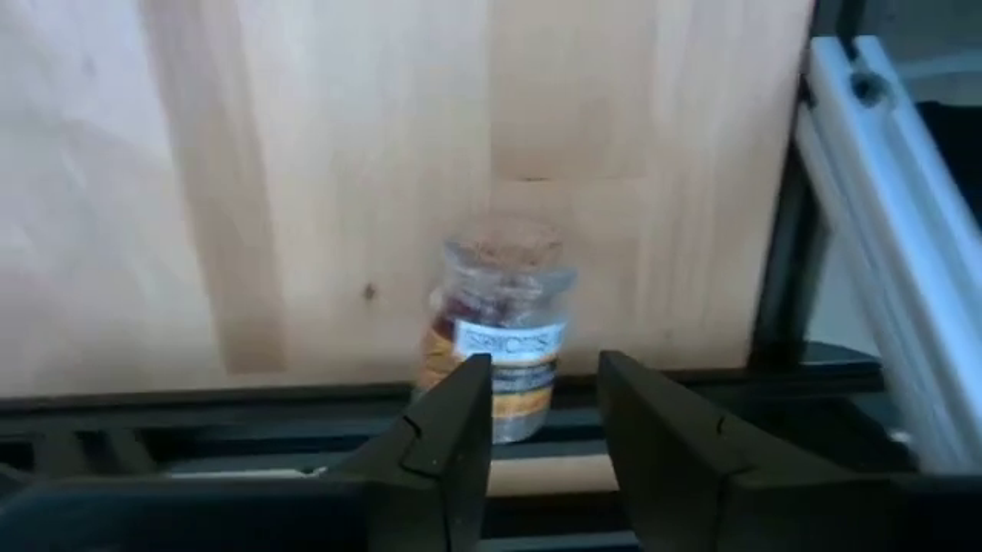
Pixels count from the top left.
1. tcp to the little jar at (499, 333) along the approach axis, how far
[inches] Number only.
0.9
